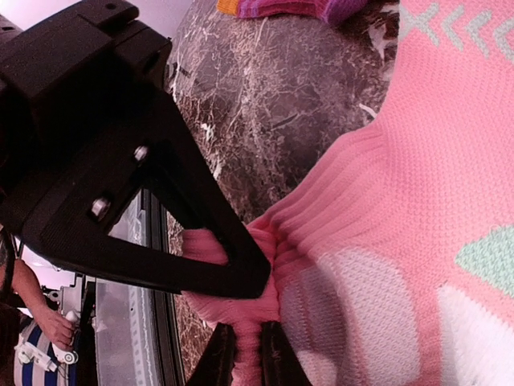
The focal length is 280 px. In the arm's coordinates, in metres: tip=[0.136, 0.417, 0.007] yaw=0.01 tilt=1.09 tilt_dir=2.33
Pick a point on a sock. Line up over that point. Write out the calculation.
Sock: pixel (393, 263)
Spot straight below the gripper: (254, 332)
Offset right in the image ≈ 0.053 m
Offset up in the image ≈ 0.024 m
Image right, in the arm's axes = (cos(yaw), sin(yaw)) = (cos(0.01), sin(0.01)) = (1.000, 0.010)
Image up, in the arm's axes = (-sin(yaw), cos(yaw)) = (-0.010, 1.000)
Move = offset right × image right + offset up × image up = 0.053 × (1.000, 0.010) + 0.024 × (-0.010, 1.000) = (0.053, 0.025) m
Goal = tip + move = (0.136, 0.417) + (0.053, 0.025) = (0.189, 0.442) m
Length of the move = √(0.053² + 0.025²) = 0.059 m
Lined up before moving (within 0.02 m)? 0.059 ≥ 0.02, so no
